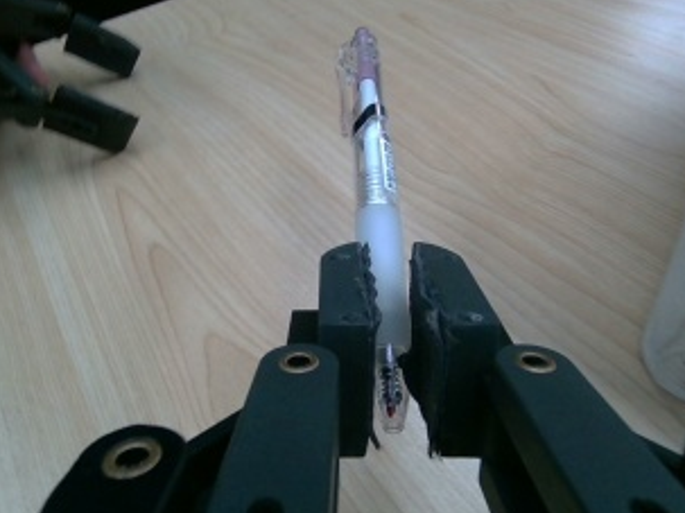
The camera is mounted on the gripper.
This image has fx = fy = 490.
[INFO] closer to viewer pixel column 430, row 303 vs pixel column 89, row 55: pixel column 430, row 303
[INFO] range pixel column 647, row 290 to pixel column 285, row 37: 275 mm
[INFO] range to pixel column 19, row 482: 155 mm
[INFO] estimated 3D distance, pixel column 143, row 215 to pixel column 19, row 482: 120 mm
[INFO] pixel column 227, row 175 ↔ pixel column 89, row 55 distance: 149 mm
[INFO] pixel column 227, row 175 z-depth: 246 mm
